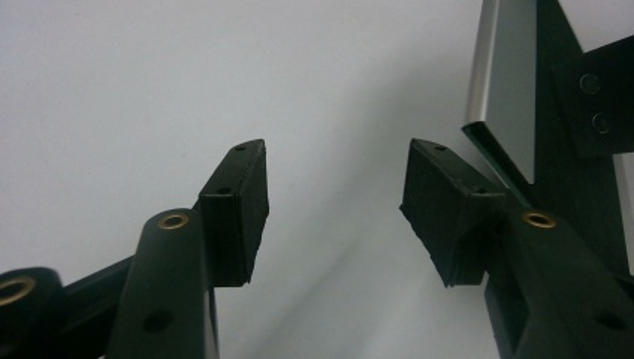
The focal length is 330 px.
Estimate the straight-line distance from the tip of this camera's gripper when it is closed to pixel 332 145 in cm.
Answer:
9.3

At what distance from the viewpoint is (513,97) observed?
0.408 feet

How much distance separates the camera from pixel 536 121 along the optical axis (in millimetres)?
135

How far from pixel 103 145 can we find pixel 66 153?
0.72 inches

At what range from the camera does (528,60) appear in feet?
0.47

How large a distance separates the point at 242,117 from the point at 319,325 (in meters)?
0.13

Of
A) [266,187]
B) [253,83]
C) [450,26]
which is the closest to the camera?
[266,187]

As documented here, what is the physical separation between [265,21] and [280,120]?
117 mm

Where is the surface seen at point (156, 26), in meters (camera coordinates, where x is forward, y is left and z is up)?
(0.252, 0.126, 0.120)

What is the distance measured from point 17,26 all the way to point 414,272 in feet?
1.03

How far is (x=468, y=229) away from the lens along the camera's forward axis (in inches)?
3.14

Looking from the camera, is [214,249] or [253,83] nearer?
[214,249]

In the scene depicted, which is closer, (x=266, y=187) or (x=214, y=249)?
(x=214, y=249)

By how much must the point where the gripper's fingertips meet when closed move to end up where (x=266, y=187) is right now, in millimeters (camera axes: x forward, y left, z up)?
(2, 22, -7)

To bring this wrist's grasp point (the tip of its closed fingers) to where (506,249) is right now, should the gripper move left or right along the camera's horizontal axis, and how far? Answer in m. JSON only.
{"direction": "right", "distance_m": 0.038}

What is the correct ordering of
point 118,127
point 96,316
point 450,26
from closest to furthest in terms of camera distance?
1. point 96,316
2. point 118,127
3. point 450,26

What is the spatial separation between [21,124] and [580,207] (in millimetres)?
285

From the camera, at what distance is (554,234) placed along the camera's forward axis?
2.74 inches

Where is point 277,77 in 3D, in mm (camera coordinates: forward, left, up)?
(231, 28, 73)

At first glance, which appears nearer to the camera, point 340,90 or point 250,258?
point 250,258

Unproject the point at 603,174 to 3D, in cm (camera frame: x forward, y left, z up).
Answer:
(17.7, -15.7, 0.3)

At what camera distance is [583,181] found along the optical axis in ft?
0.50

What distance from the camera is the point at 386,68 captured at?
25.2 cm

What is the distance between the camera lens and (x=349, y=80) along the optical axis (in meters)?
0.24

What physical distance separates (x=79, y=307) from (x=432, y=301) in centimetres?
13.7

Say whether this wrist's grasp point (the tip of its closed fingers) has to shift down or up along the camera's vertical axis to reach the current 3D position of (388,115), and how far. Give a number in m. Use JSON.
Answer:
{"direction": "up", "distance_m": 0.039}

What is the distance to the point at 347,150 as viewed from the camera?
19.8 cm
